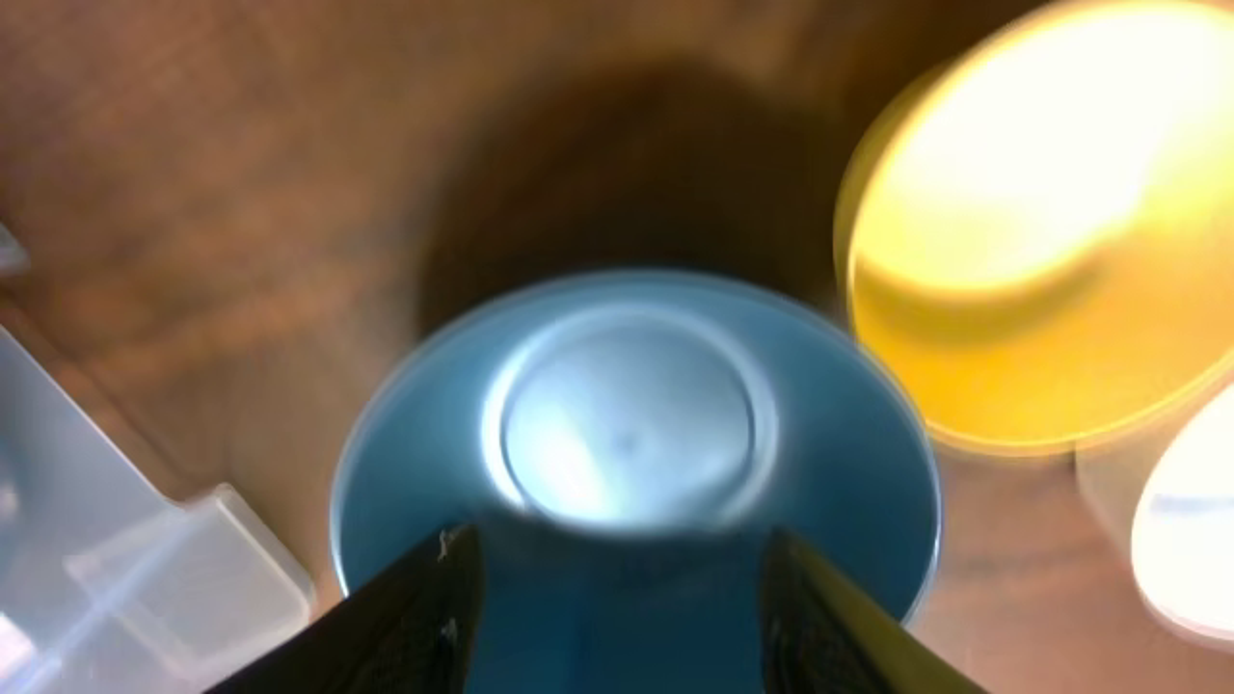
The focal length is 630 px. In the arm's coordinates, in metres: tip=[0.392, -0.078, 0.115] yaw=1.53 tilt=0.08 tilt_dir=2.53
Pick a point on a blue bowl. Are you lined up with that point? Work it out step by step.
Blue bowl: at (641, 417)
Spot straight below the gripper: (597, 323)
Offset right in the image ≈ 0.015 m
Offset up in the image ≈ -0.036 m
Image right, in the arm's axes = (cos(yaw), sin(yaw)) = (cos(1.53), sin(1.53)) = (0.041, 0.999)
Image up, in the arm's axes = (-sin(yaw), cos(yaw)) = (-0.999, 0.041)
Move = offset right * image right + offset up * image up = 0.015 * (0.041, 0.999) + (-0.036) * (-0.999, 0.041) = (0.037, 0.014) m
Target = tip + move = (0.392, -0.078) + (0.037, 0.014) = (0.429, -0.064) m
Length of the move = sqrt(0.037^2 + 0.014^2) = 0.040 m
Lined up (within 0.02 m)? 0.040 >= 0.02, so no
